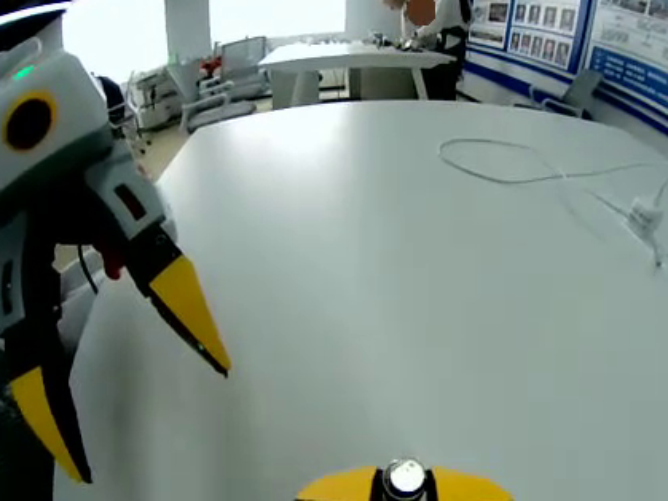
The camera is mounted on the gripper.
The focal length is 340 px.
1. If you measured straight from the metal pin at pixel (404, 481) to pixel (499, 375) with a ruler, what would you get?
Approximately 0.104 metres
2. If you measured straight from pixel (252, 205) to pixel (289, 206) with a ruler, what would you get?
Approximately 0.043 metres
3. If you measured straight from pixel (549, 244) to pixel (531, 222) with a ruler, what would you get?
Approximately 0.037 metres
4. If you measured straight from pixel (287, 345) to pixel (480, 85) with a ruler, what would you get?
Approximately 4.233 metres
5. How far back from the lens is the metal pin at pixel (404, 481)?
Approximately 0.096 metres
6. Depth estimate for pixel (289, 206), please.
Approximately 0.334 metres
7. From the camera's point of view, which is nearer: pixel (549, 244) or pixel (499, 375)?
Pixel (499, 375)
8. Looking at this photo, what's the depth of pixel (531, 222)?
Approximately 0.291 metres
